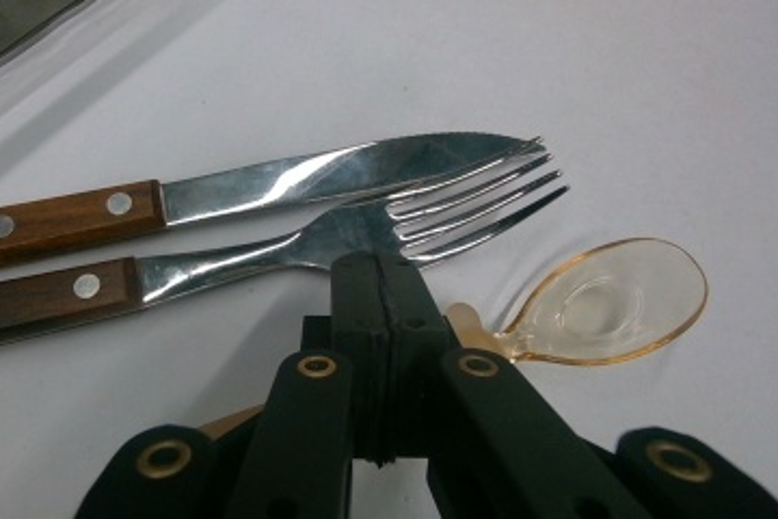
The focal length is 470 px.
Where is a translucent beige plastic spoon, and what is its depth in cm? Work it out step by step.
Position in the image: (621, 299)
Endpoints: (563, 265), (603, 364)
Size in pixels = sqrt((603 - 563)^2 + (364 - 265)^2) = 107 px
Actual size: about 2.7 cm
Depth = focal length * actual size / size in pixels = 470 * 2.7 / 107 = 11.9 cm
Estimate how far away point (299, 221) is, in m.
0.12
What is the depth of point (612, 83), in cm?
15.1
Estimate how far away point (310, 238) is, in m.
0.12
